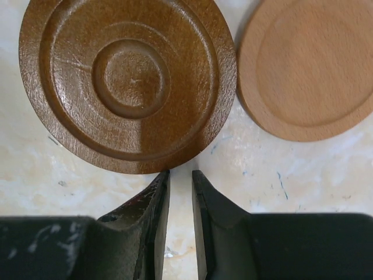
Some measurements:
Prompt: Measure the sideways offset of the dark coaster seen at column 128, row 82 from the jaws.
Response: For the dark coaster seen at column 128, row 82: 0.028m left.

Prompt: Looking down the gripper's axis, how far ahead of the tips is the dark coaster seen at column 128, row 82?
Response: Roughly 0.026m.

